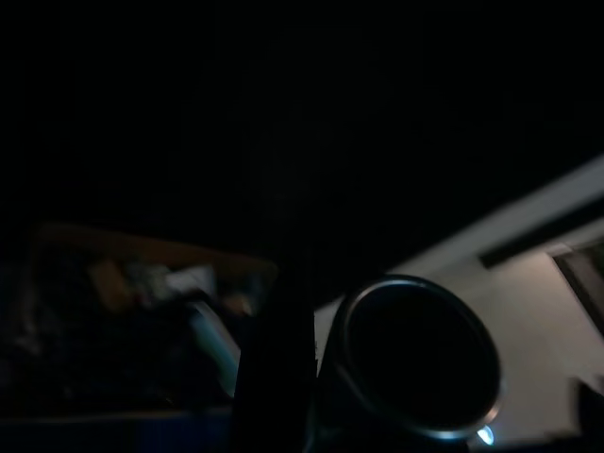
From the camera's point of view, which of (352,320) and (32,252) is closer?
(352,320)

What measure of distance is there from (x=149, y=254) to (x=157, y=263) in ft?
0.120

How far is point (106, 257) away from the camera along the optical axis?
2.023ft

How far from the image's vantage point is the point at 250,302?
0.746 meters

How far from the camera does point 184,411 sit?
1.800 feet

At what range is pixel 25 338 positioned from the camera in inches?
21.88

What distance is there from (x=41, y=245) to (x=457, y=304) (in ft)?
2.093

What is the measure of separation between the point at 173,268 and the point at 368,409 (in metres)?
0.667

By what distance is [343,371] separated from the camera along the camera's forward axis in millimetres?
77

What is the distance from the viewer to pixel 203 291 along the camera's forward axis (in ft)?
2.300

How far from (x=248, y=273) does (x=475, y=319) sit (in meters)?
0.682

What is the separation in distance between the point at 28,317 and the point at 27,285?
4.9cm

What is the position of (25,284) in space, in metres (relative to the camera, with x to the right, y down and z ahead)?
(-0.427, 0.090, 0.569)

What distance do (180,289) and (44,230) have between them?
9.32 inches

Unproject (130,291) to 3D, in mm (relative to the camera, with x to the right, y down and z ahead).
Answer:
(-300, 113, 650)

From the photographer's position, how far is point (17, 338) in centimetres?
55.1

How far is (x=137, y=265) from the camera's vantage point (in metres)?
0.659

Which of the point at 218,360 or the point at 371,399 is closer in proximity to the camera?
the point at 371,399

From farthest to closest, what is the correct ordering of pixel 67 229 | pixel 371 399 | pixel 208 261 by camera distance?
pixel 208 261, pixel 67 229, pixel 371 399

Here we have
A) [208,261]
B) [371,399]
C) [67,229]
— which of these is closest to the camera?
[371,399]

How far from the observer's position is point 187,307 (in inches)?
25.04

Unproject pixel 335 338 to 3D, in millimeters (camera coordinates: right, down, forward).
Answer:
(7, 25, 83)
